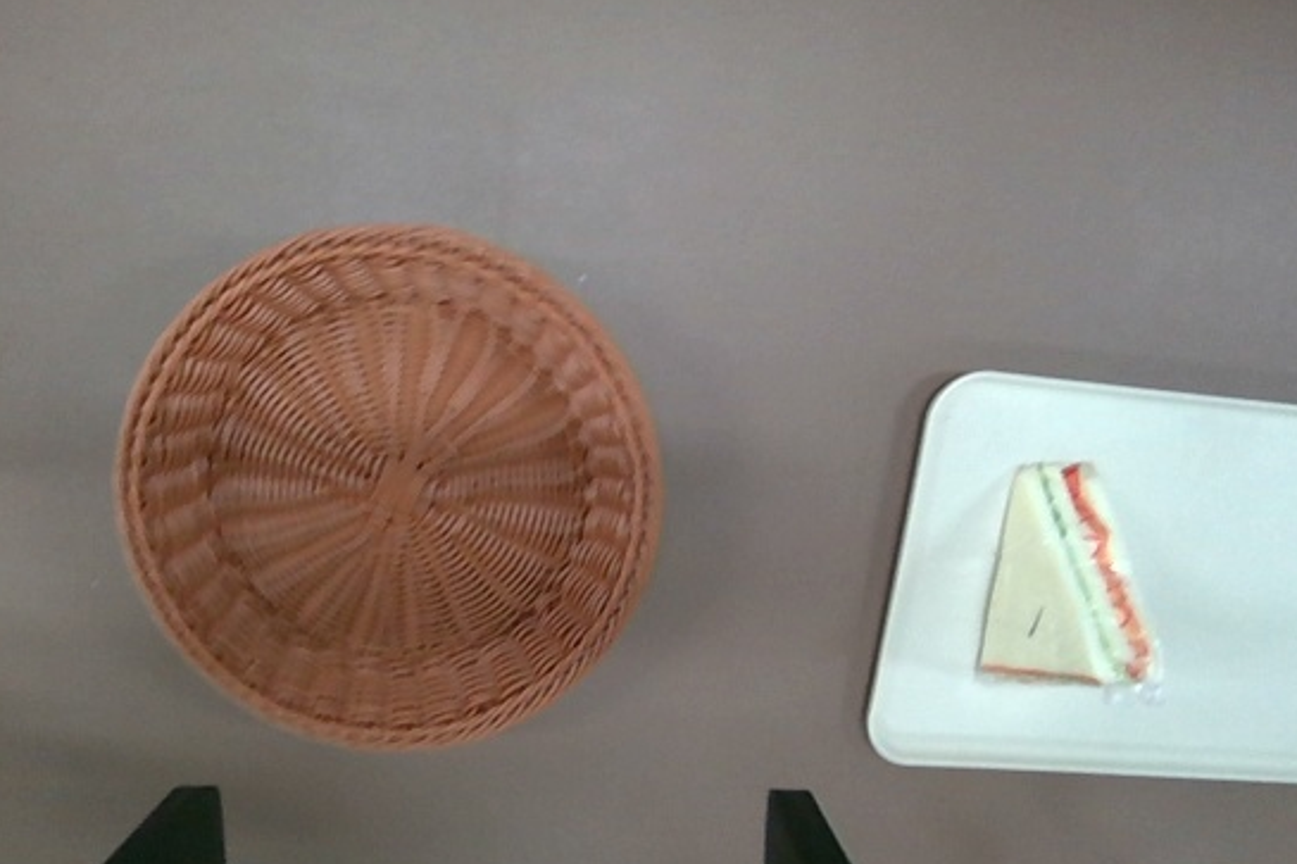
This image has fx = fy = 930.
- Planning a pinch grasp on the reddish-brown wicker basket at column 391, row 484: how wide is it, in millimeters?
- Something like 292 mm.
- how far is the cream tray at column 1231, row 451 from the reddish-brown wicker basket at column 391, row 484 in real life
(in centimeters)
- About 54.3 cm, straight-line.
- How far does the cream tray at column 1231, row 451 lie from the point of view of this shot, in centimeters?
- That's 60.2 cm.
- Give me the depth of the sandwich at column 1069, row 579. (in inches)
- About 21.3 in.
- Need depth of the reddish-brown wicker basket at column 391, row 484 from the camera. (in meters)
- Around 0.541 m.
